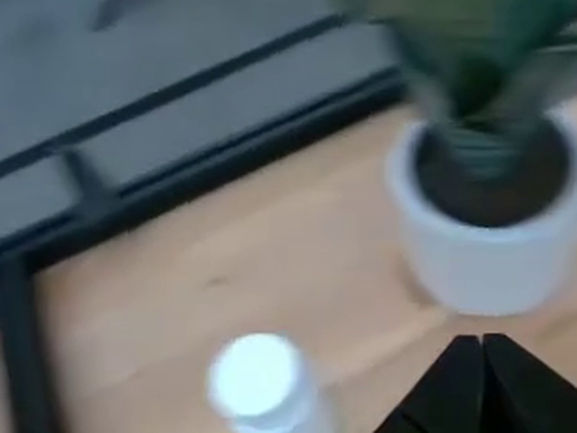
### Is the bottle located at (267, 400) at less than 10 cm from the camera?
no

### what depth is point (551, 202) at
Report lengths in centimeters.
25.9 cm

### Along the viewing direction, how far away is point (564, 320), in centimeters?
31.7 cm

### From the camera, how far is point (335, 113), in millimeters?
409 mm

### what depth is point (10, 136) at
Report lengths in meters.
1.935 m

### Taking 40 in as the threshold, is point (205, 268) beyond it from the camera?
no

